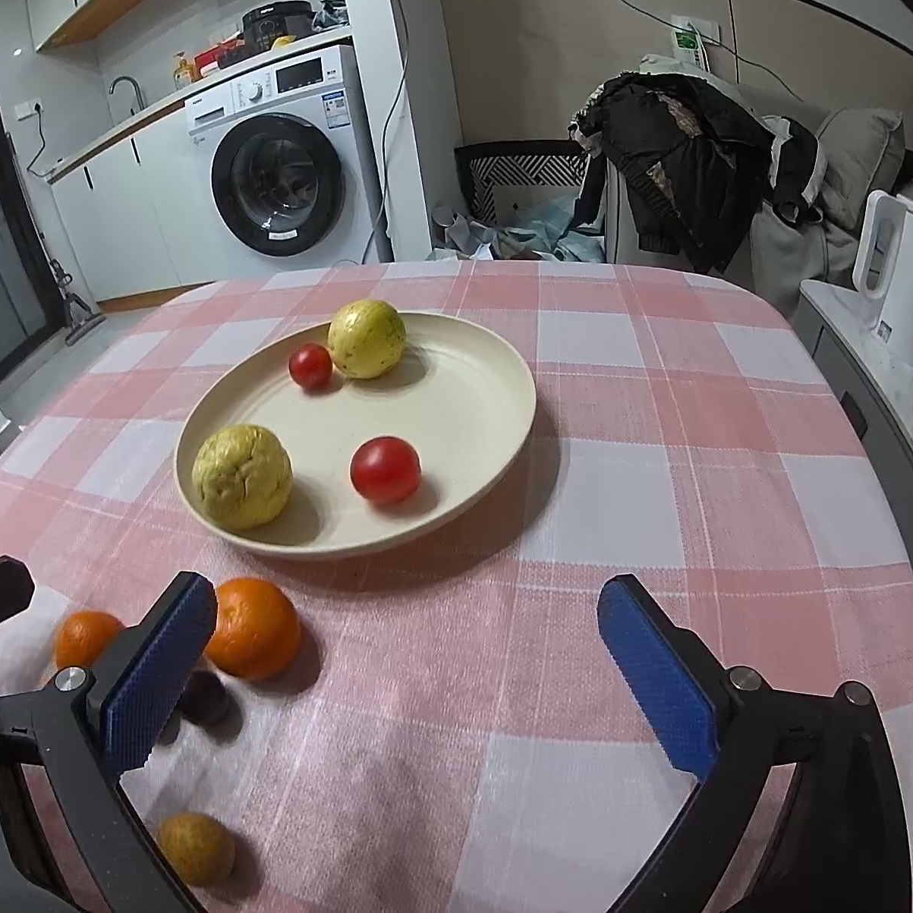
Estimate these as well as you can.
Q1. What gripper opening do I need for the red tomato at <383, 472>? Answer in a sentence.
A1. I'd estimate 30 millimeters.

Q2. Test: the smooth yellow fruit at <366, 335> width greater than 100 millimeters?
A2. no

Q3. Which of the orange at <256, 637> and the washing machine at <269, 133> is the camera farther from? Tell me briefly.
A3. The washing machine, by depth.

